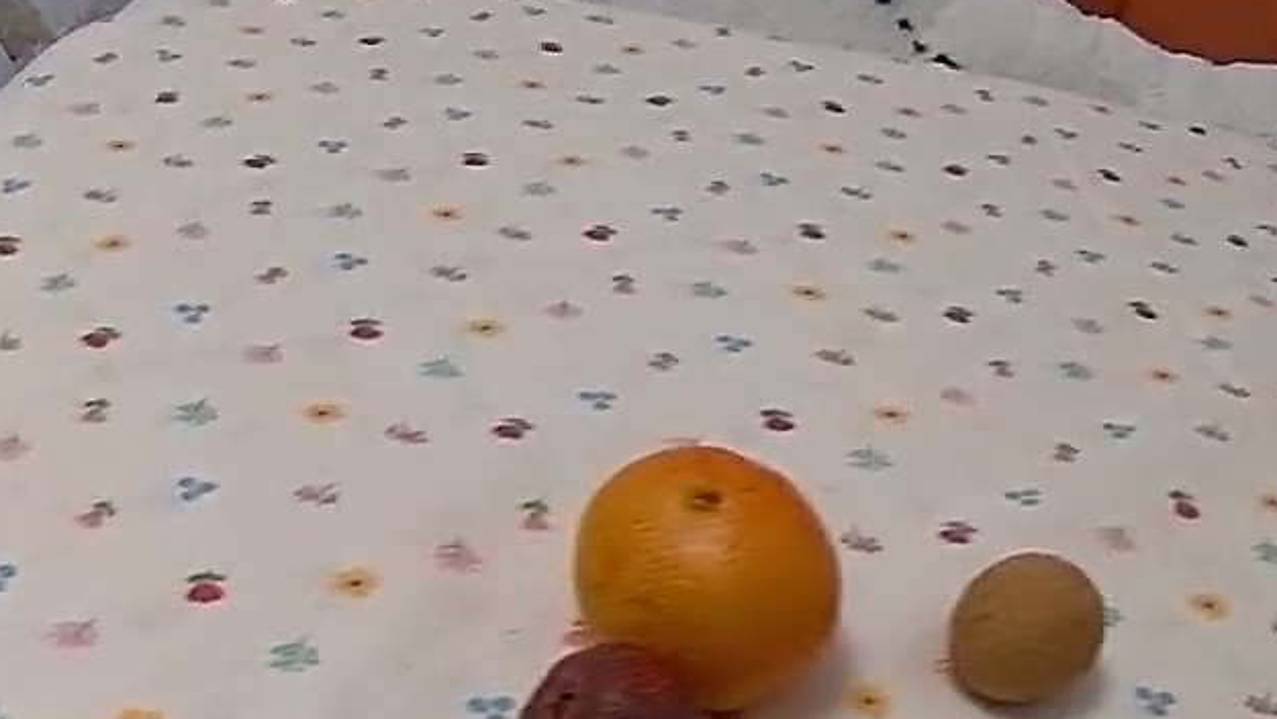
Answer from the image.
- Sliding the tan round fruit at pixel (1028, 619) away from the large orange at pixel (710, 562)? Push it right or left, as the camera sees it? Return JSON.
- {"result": "right"}
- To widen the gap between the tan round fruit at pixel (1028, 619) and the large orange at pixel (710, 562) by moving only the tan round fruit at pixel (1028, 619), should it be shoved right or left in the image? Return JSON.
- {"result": "right"}
